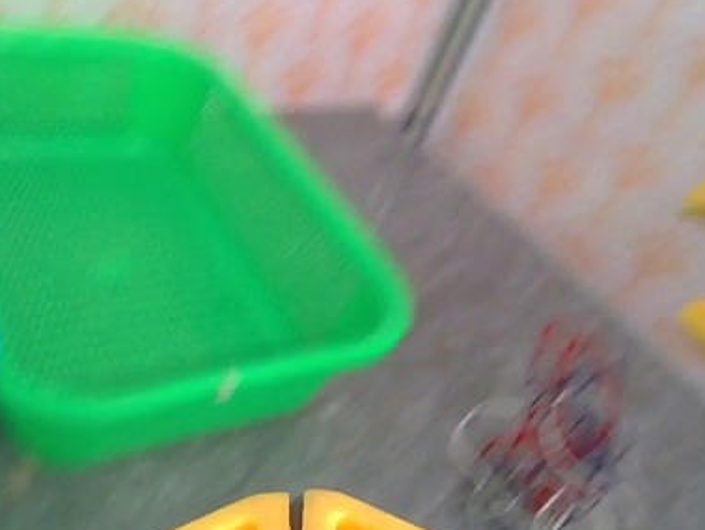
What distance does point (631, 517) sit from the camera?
52.8 cm

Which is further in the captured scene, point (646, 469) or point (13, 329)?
point (646, 469)

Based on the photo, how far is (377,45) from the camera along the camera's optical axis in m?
0.85

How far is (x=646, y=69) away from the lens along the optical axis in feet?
2.50

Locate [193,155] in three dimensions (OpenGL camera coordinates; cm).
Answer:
(-13.7, 9.4, -62.0)

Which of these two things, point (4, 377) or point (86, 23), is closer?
point (4, 377)

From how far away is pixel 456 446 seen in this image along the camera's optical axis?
0.52m

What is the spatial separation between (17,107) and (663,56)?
1.991 ft

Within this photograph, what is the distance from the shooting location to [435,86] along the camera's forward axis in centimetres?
92.8

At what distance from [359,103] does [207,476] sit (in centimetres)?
57.7

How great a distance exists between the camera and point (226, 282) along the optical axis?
551 millimetres

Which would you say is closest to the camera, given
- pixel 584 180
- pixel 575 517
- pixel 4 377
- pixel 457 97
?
pixel 4 377

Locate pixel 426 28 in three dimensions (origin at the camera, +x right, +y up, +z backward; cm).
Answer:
(8.7, 28.2, -88.5)

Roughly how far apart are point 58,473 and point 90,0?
39.7 centimetres

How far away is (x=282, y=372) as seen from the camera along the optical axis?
37.4 centimetres

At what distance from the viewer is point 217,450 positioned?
44.1cm

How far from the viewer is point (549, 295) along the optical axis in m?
0.72

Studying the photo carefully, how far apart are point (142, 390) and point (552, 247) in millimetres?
634

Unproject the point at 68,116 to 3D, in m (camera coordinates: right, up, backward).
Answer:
(-0.239, 0.125, -0.596)

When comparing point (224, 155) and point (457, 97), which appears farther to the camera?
point (457, 97)

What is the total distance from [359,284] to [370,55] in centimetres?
45.3

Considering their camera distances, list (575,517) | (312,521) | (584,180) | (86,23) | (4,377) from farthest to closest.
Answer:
(584,180)
(86,23)
(575,517)
(4,377)
(312,521)

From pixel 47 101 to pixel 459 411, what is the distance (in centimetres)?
40.8
